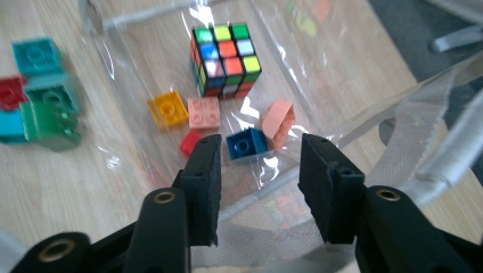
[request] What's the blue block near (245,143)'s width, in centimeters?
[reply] 2.7cm
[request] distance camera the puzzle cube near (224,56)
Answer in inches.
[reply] 9.1in
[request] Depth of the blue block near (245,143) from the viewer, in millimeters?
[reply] 254mm
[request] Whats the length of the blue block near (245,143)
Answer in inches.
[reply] 1.6in
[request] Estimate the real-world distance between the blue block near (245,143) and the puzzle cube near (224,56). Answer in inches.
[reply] 3.5in
